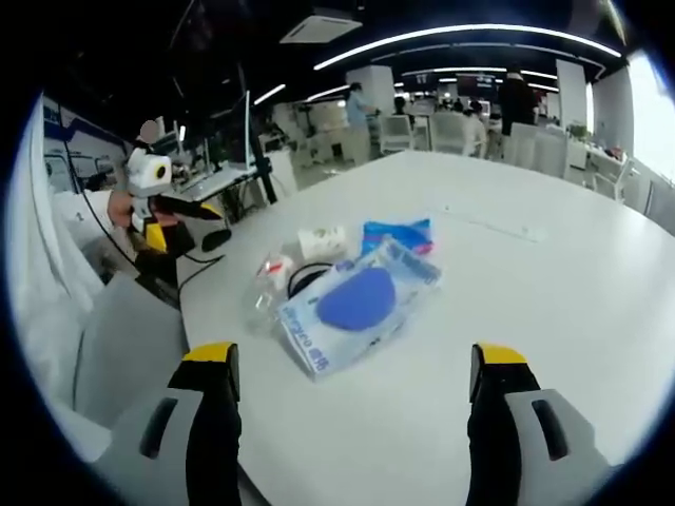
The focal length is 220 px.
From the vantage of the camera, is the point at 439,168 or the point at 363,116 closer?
the point at 439,168

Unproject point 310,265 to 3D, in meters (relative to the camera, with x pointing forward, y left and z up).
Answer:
(0.360, 0.063, -0.032)

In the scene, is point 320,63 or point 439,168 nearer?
point 439,168

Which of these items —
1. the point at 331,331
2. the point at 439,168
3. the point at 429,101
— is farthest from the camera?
the point at 429,101

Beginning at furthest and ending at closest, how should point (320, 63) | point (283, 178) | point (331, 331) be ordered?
1. point (320, 63)
2. point (283, 178)
3. point (331, 331)

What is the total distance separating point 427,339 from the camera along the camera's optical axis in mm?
241

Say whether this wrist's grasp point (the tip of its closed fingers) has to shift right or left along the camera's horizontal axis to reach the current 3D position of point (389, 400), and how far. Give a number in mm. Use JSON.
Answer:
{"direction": "right", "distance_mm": 30}

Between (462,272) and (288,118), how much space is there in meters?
5.434

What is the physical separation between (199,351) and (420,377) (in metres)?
0.212

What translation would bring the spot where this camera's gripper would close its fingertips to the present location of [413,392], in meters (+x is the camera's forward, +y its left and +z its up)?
(0.061, -0.056, -0.098)

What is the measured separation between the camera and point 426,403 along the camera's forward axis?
0.175 meters

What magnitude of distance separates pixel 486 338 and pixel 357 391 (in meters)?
0.165

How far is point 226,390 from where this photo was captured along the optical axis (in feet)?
0.217

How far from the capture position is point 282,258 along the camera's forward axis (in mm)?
343

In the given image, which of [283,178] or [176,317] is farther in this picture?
[283,178]

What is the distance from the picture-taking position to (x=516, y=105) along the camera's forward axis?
1532mm

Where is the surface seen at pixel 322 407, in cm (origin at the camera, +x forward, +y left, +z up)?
(19.0, 2.9, -17.2)

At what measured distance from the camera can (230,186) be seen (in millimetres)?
561

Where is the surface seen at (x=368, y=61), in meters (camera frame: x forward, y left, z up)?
(4.034, -0.458, 4.447)

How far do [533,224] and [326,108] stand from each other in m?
5.276

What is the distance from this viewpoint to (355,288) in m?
0.297

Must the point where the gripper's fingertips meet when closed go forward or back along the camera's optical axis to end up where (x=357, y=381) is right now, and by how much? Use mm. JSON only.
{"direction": "forward", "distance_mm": 86}

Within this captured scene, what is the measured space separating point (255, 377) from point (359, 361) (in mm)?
133

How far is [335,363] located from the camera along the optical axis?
0.230 metres

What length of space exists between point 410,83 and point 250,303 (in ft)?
12.323

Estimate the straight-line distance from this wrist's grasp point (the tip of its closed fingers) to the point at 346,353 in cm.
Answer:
13.1

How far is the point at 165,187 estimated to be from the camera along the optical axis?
0.278 meters
